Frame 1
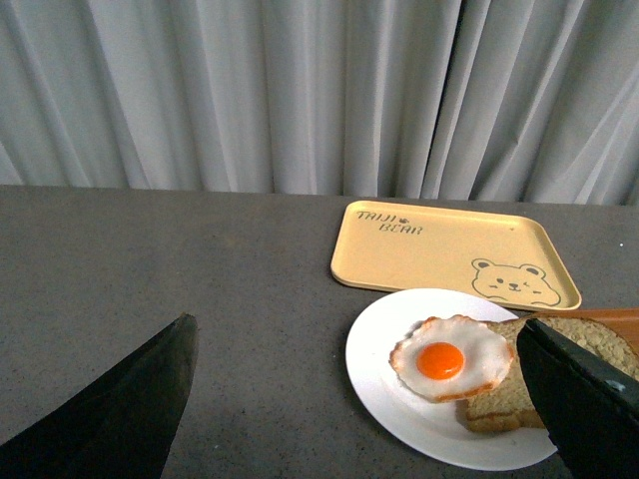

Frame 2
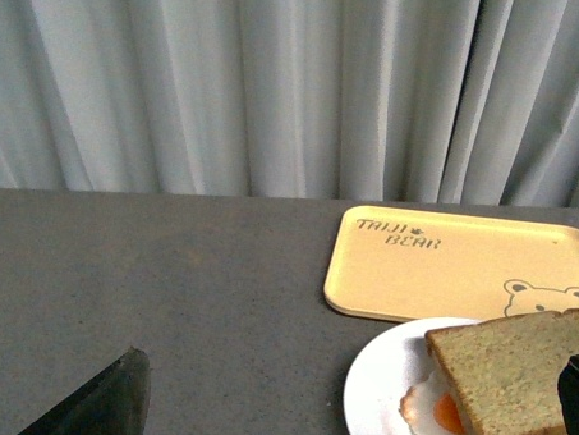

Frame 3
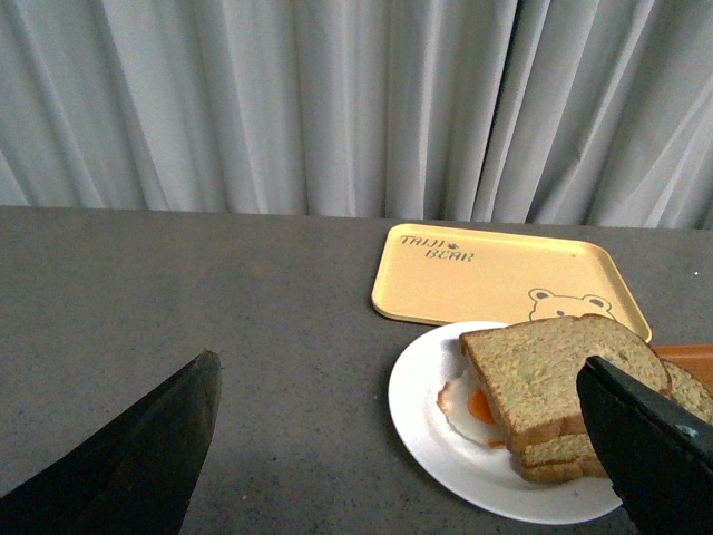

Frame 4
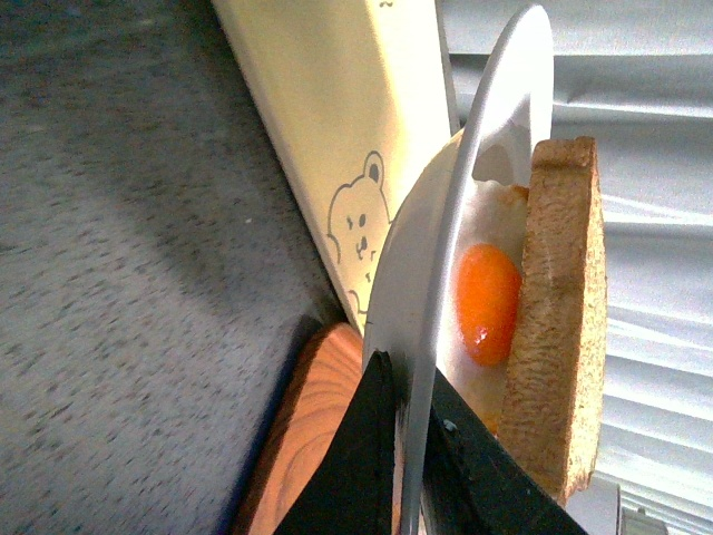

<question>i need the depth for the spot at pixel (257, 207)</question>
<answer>In camera coordinates, the spot at pixel (257, 207) has a depth of 19.8 centimetres.</answer>
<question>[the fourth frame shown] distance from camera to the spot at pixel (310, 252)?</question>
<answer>From the look of it, the spot at pixel (310, 252) is 24.1 centimetres from the camera.</answer>
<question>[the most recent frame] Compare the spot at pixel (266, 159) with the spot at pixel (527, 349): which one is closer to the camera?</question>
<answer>Comparing how far the spot at pixel (266, 159) and the spot at pixel (527, 349) are from the camera, the nearer is the spot at pixel (527, 349).</answer>
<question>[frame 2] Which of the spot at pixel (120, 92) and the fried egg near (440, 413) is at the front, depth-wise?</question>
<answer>The nearer to the camera, of the spot at pixel (120, 92) and the fried egg near (440, 413), is the fried egg near (440, 413).</answer>
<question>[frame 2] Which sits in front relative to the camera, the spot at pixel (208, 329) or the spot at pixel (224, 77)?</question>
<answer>The nearer to the camera, of the spot at pixel (208, 329) and the spot at pixel (224, 77), is the spot at pixel (208, 329).</answer>
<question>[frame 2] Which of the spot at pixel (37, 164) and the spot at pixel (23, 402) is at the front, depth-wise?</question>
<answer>Between the spot at pixel (37, 164) and the spot at pixel (23, 402), the one closer to the camera is the spot at pixel (23, 402).</answer>
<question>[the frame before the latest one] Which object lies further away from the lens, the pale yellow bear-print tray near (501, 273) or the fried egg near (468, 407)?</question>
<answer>Between the pale yellow bear-print tray near (501, 273) and the fried egg near (468, 407), the greater distance from the camera belongs to the pale yellow bear-print tray.</answer>
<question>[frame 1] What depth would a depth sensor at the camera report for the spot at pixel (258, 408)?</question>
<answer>The image puts the spot at pixel (258, 408) at a depth of 35.2 centimetres.</answer>
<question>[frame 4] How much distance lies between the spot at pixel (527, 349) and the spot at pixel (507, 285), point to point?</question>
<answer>Between the spot at pixel (527, 349) and the spot at pixel (507, 285), the distance is 2.1 centimetres.</answer>
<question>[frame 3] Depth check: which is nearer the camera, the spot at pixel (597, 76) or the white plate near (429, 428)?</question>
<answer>Looking at the spot at pixel (597, 76) and the white plate near (429, 428), the camera sits closer to the white plate near (429, 428).</answer>
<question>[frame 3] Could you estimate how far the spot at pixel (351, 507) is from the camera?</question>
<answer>The range from the camera to the spot at pixel (351, 507) is 31.9 centimetres.</answer>
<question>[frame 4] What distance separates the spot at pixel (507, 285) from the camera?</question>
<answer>The spot at pixel (507, 285) sits 14.1 centimetres from the camera.</answer>
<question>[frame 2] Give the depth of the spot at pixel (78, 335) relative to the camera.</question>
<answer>The distance between the lens and the spot at pixel (78, 335) is 47.8 centimetres.</answer>
